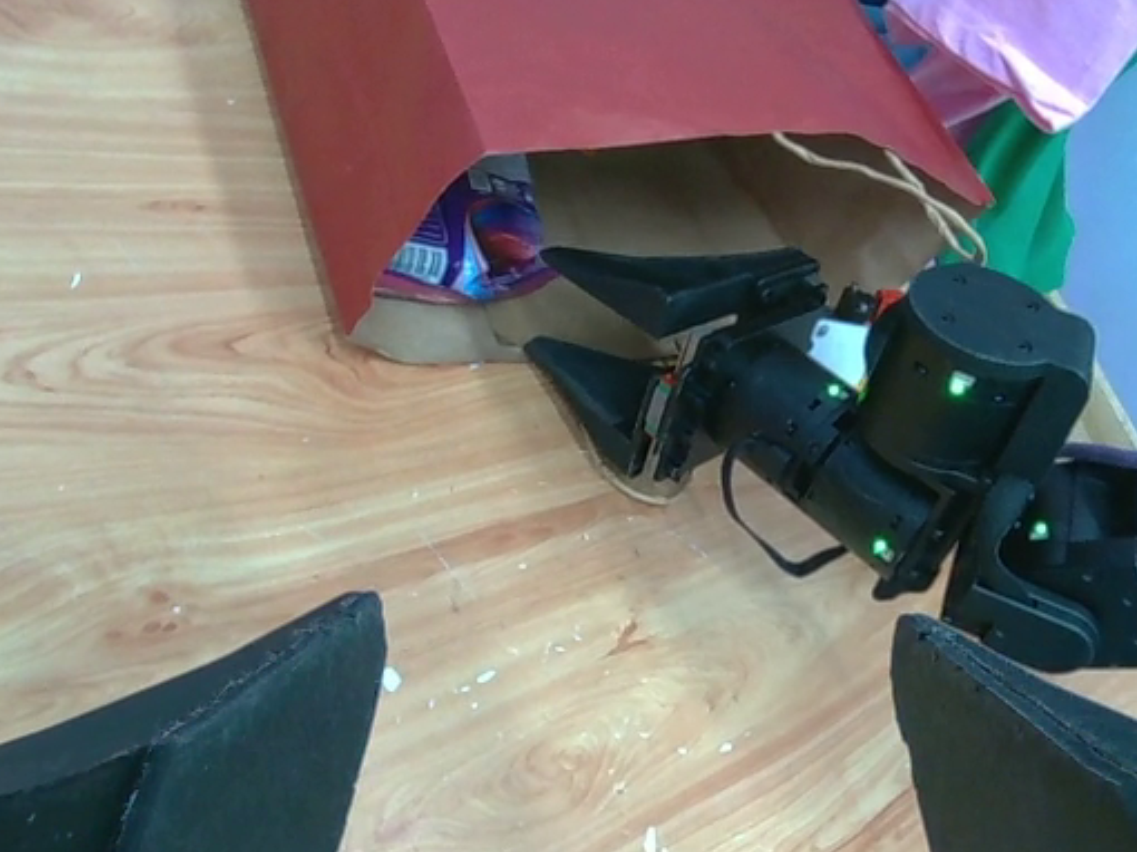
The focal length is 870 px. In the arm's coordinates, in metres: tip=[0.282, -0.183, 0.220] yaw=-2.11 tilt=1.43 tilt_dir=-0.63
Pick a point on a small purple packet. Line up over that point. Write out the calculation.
Small purple packet: at (473, 253)
Going straight down, the gripper lands at: (318, 817)
Error right in the image ~ 0.012 m
Error up in the image ~ 0.251 m
Image right, in the arm's axes = (cos(yaw), sin(yaw)) = (cos(-2.11), sin(-2.11)) = (-0.513, -0.858)
Image up, in the arm's axes = (-sin(yaw), cos(yaw)) = (0.858, -0.513)
Move = error right * image right + error up * image up = 0.012 * (-0.513, -0.858) + 0.251 * (0.858, -0.513) = (0.209, -0.139) m
Target = tip + move = (0.282, -0.183) + (0.209, -0.139) = (0.491, -0.322) m
Distance to move = sqrt(0.209**2 + (-0.139)**2) = 0.251 m
Lined up before the move (within 0.02 m)? 0.251 >= 0.02, so no
